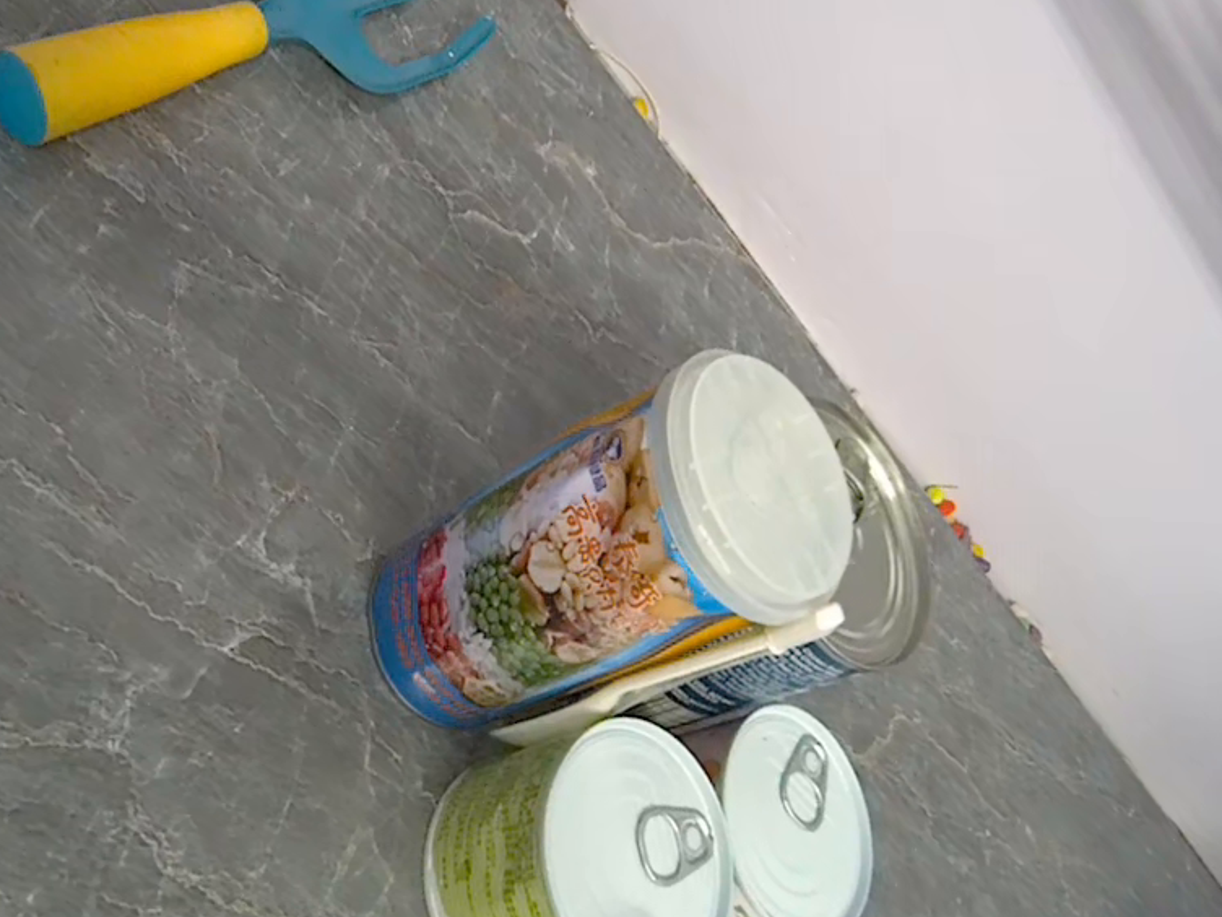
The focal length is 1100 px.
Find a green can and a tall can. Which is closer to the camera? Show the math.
Green can: at (579, 888), depth ~ 30.8 cm
Tall can: at (665, 529), depth ~ 26.3 cm
Compare the depths: 26.3 < 30.8
Answer: tall can
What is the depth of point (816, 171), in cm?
55.1
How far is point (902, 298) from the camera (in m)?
0.575
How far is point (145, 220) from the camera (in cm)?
35.4
